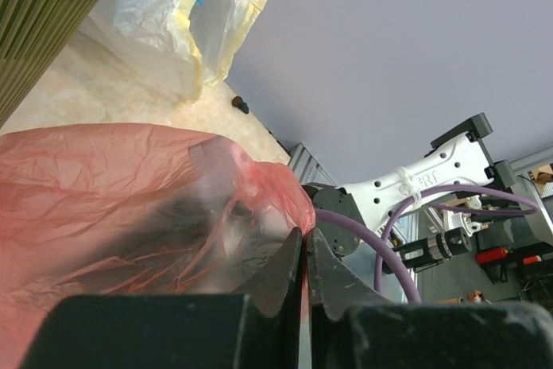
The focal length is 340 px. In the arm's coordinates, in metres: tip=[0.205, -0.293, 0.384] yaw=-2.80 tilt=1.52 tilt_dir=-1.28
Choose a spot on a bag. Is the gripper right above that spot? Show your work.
Bag: pixel (174, 37)
Spot straight below the gripper: (45, 356)
Offset right in the picture ≈ -0.039 m (as if seen from straight overhead; perspective puts the point's pixel right of the landing spot)
Offset up in the picture ≈ 0.362 m
Picture right, in the arm's axes = (cos(yaw), sin(yaw)) = (cos(-2.80), sin(-2.80)) = (-0.942, -0.335)
Picture up, in the arm's axes = (-sin(yaw), cos(yaw)) = (0.335, -0.942)
Move = offset right × picture right + offset up × picture up = -0.039 × (-0.942, -0.335) + 0.362 × (0.335, -0.942) = (0.158, -0.328) m
Goal = tip + move = (0.205, -0.293) + (0.158, -0.328) = (0.363, -0.621) m
Distance to move = √(0.158² + (-0.328)²) = 0.364 m
Lined up (within 0.02 m)? 0.364 ≥ 0.02, so no
